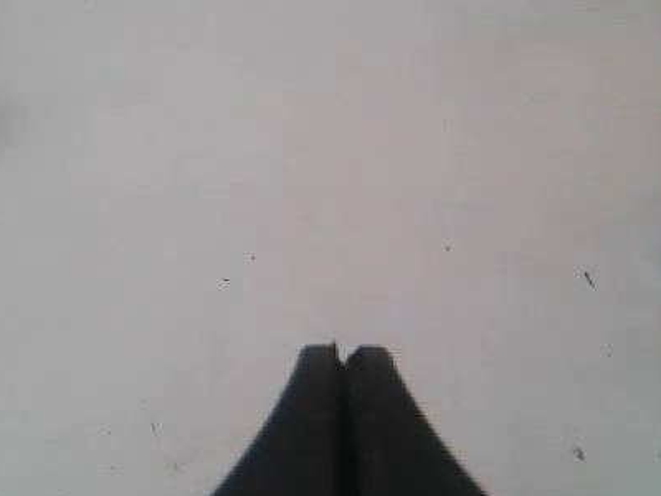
<question>So how far is the spot at (x=451, y=404) from the spot at (x=7, y=17)?
[A] 23.6 centimetres
[B] 8.7 centimetres
[C] 14.3 centimetres
[D] 39.0 centimetres</question>
<answer>D</answer>
<question>Is the spot at (x=7, y=17) at less than 30 centimetres from the camera?
[A] Yes
[B] No</question>
<answer>B</answer>
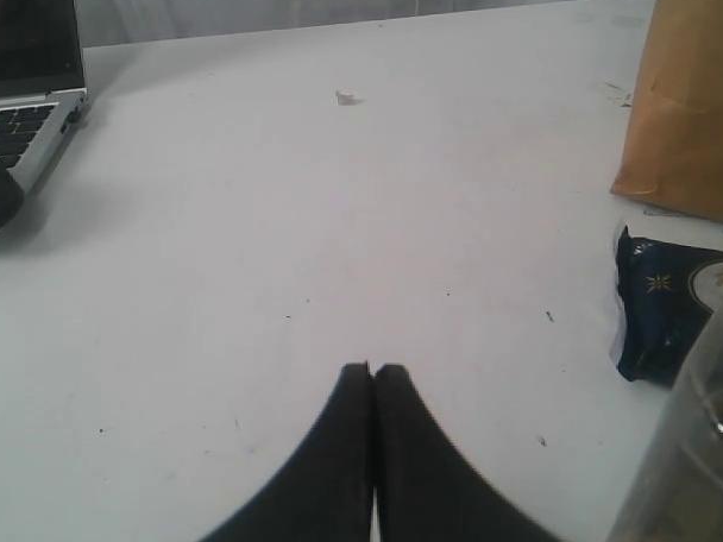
<question>So how far is the spot at (x=553, y=520) from the spot at (x=234, y=60)?
[A] 12.0 centimetres
[B] 54.9 centimetres
[C] 25.7 centimetres
[D] 5.6 centimetres</question>
<answer>B</answer>
<question>Is the laptop at (x=30, y=76) at less than 30 centimetres from the camera?
[A] No
[B] Yes</question>
<answer>A</answer>
